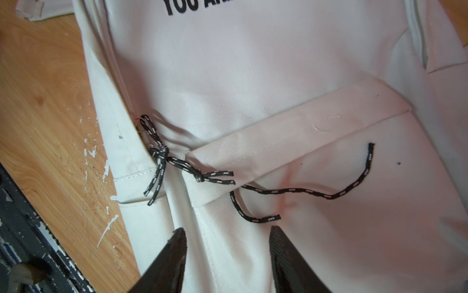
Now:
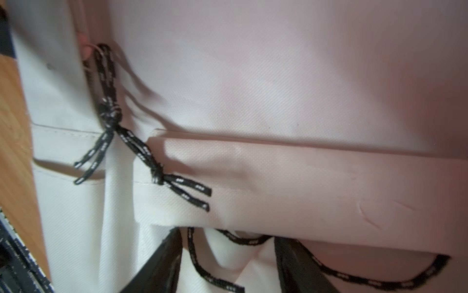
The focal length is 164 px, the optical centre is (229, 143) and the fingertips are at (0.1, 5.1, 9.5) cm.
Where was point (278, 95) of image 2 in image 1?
[247, 98]
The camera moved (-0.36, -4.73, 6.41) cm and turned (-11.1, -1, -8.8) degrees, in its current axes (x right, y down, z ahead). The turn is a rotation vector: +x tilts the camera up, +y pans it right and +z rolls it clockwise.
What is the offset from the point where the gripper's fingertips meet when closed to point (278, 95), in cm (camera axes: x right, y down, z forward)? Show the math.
Match in image 1: (247, 98)
Lens distortion: small, but non-square pixels can throw off triangulation
Depth ≈ 8.1 cm
Right of the camera ≈ 2.4 cm
Down from the camera ≈ -2.2 cm
From the fingertips = (right, down, depth) − fingertips = (2.4, -2.2, 8.1) − (0.1, 5.1, 9.5) = (2.3, -7.3, -1.4) cm
Between the fingers? no
